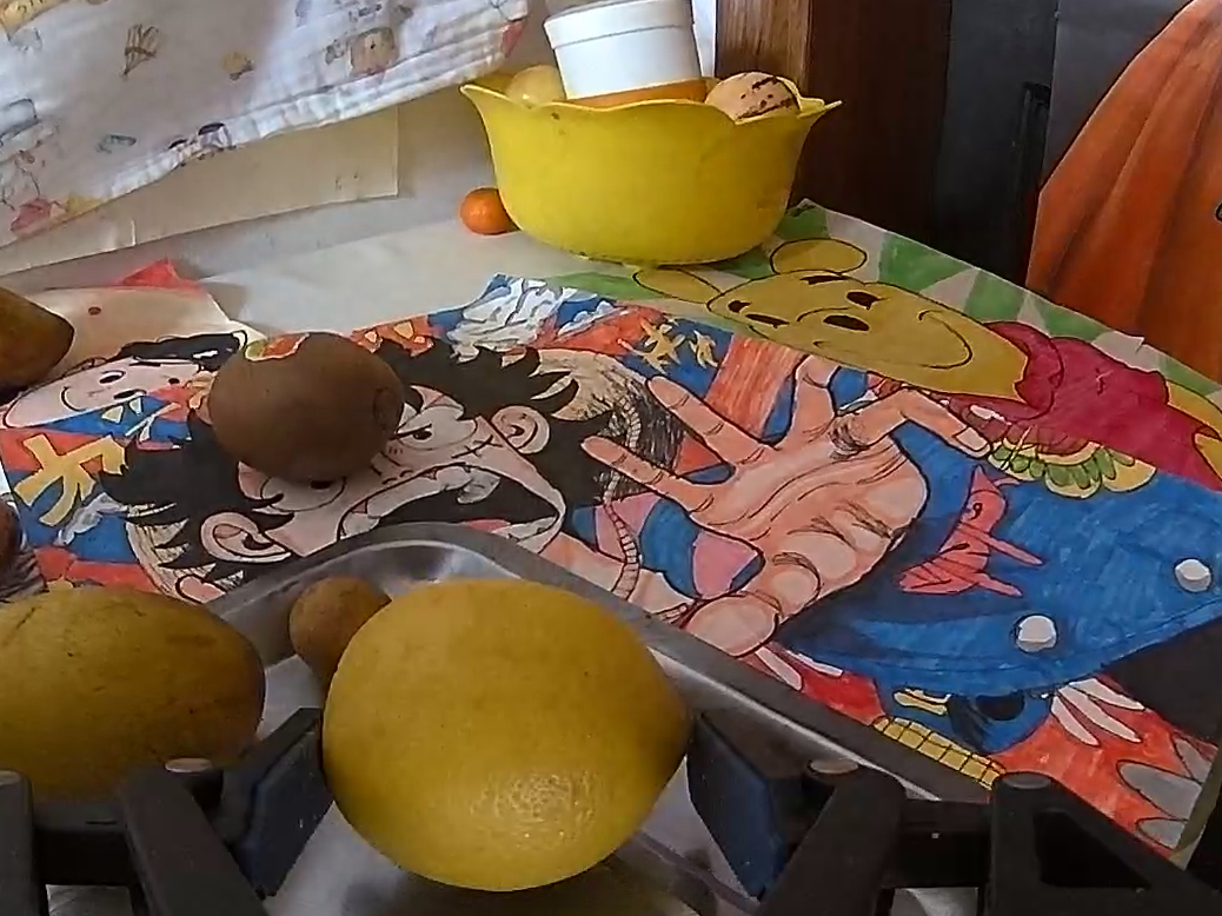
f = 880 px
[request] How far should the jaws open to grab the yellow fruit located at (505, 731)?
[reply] 5.0 centimeters.
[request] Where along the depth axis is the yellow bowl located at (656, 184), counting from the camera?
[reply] 42.7 centimeters.
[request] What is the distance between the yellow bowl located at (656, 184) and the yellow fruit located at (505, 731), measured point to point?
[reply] 37.7 centimeters.
